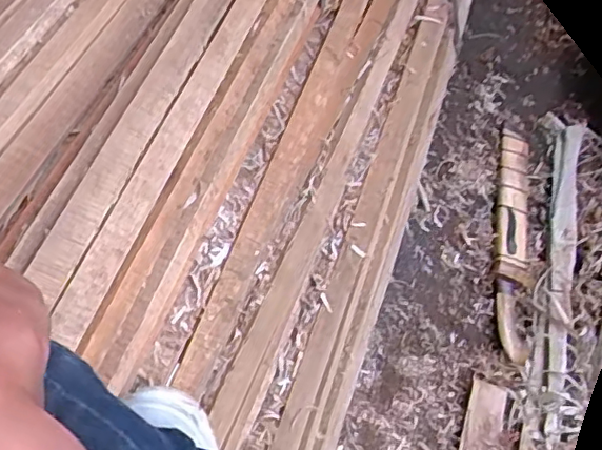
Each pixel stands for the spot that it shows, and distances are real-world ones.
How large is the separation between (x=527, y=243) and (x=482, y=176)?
14.6 centimetres

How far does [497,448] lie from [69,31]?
787 mm

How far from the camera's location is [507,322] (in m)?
1.015

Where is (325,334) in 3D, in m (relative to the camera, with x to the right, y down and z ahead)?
(0.029, 0.127, 0.724)

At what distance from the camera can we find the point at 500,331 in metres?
1.014

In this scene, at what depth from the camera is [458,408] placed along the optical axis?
94.9 cm

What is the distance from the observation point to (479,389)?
0.928 m

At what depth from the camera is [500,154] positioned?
1.160m

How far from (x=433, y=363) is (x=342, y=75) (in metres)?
0.457

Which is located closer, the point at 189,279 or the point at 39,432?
the point at 39,432

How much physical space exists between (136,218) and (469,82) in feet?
2.832

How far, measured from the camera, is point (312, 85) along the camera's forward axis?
78.5 cm

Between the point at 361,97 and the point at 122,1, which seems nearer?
the point at 122,1

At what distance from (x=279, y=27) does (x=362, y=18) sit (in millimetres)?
183

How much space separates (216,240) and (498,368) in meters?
0.557

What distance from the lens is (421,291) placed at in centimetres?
97.5

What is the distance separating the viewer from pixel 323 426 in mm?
714

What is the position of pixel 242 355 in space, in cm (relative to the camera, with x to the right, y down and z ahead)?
(-6.0, 13.6, 64.8)

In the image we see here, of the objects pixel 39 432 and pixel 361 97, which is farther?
pixel 361 97

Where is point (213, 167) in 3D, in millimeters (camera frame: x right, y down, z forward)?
(-85, -56, 606)

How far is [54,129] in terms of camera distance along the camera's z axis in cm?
60.4

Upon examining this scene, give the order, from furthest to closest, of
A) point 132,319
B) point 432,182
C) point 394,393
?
point 432,182 > point 394,393 > point 132,319

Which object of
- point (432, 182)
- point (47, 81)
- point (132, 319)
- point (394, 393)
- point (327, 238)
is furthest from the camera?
point (432, 182)
